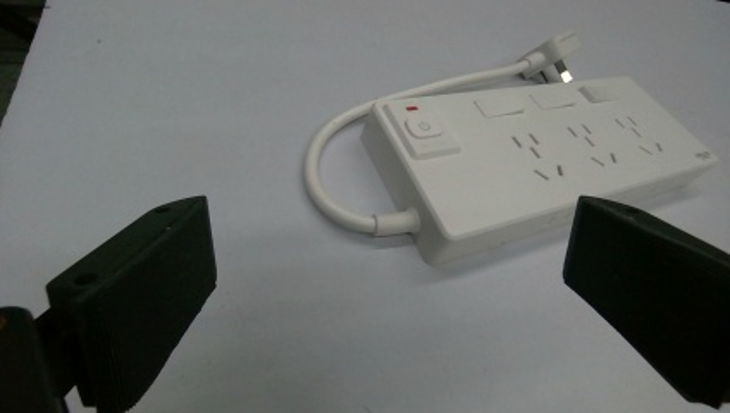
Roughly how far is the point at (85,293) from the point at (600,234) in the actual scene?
10.1 cm.

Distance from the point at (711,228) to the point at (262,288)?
26.9 cm.

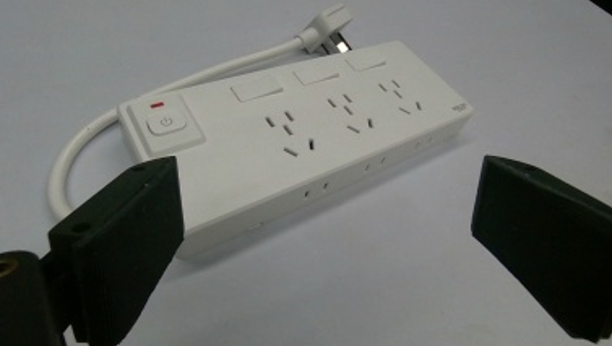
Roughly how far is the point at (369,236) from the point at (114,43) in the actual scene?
21.9 cm.

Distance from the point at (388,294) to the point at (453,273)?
4.2 cm.

